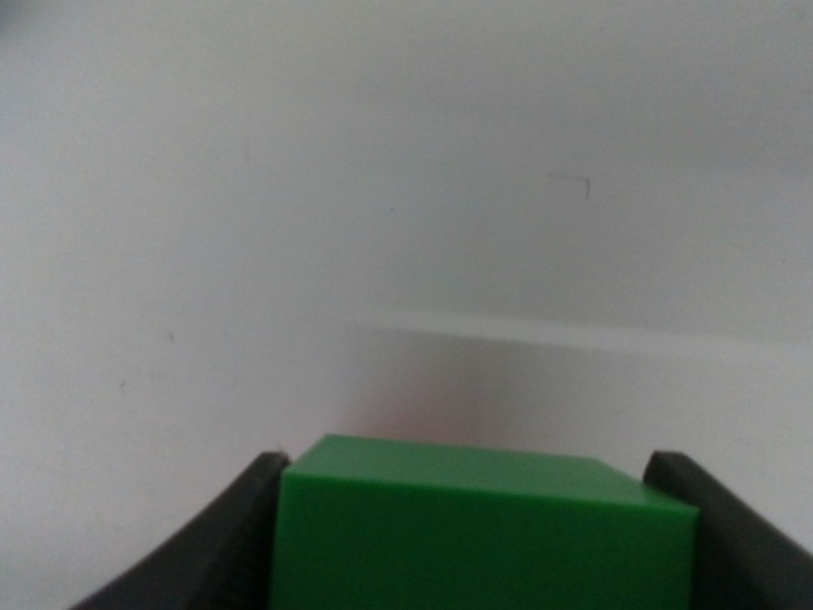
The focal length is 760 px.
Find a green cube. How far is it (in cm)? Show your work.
Location: (424, 526)
Edges: (278, 522), (695, 522)
Span in the image = 695 - 278 = 417 px
Actual span ~ 5.4 cm
Distance = focal length * actual span / span in the image = 760 * 5.4 / 417 = 9.8 cm
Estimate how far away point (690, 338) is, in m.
0.25
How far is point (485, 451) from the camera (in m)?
0.23
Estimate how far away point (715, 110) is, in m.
0.26
